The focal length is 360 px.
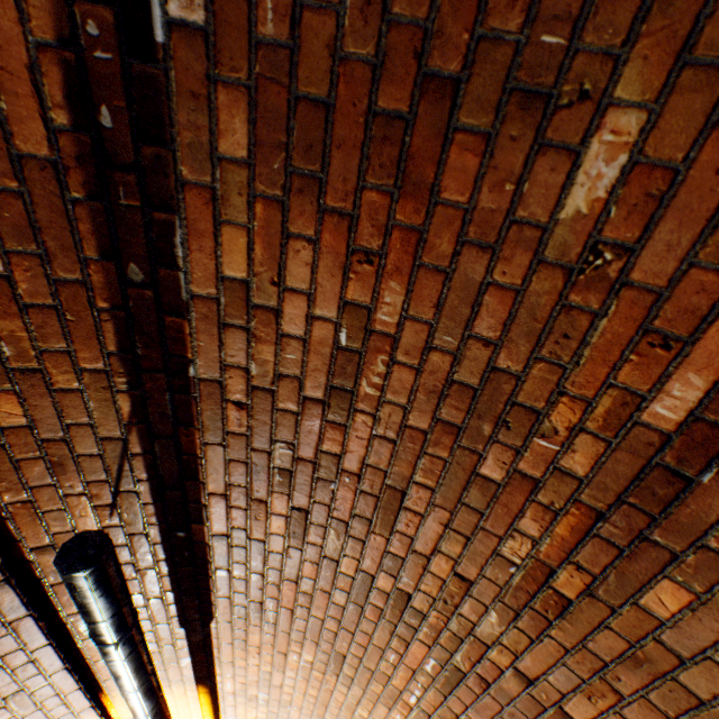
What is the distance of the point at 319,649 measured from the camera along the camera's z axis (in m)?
2.28

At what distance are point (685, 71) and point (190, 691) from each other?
4292 millimetres

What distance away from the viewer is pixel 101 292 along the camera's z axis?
107 centimetres

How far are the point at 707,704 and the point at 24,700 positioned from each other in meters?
3.04

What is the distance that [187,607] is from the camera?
213cm

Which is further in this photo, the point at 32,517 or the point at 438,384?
the point at 32,517

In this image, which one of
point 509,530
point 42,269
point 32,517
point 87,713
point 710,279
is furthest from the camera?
point 87,713

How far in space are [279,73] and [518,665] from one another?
2.19 metres

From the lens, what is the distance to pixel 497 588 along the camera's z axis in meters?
1.40

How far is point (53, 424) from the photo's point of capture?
1285 millimetres

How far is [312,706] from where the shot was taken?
2801 mm

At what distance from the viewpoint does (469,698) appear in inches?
69.8

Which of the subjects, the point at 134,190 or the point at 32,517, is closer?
the point at 134,190

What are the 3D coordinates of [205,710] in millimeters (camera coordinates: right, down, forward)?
(-1341, 3048, 3121)

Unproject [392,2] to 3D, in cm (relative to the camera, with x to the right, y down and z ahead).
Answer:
(7, -72, 72)

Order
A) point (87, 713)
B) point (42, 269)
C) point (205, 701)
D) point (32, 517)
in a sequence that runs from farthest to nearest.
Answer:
point (205, 701) > point (87, 713) > point (32, 517) > point (42, 269)

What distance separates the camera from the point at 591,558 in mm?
1132

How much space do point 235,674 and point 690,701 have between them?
9.44 feet

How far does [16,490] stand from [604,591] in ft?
7.00

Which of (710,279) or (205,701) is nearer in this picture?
(710,279)

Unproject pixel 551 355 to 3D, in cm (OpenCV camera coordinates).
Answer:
(51, -1, 95)

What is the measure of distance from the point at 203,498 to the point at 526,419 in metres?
1.38

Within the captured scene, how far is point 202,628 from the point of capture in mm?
2293
